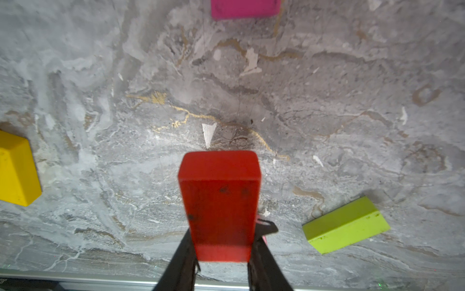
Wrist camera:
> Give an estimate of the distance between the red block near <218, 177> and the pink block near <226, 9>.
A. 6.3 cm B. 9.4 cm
A
